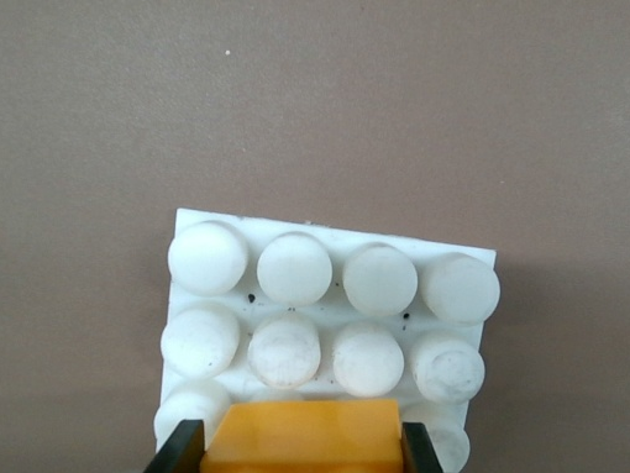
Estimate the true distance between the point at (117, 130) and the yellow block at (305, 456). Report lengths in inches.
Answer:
Best guess: 5.5 inches.
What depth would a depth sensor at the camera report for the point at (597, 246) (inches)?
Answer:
I'd estimate 7.8 inches.
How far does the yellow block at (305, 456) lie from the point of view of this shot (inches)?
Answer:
Estimated at 5.6 inches.
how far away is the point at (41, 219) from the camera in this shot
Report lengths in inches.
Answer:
It's 7.6 inches away.
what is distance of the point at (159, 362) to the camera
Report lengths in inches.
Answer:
It's roughly 7.9 inches from the lens.
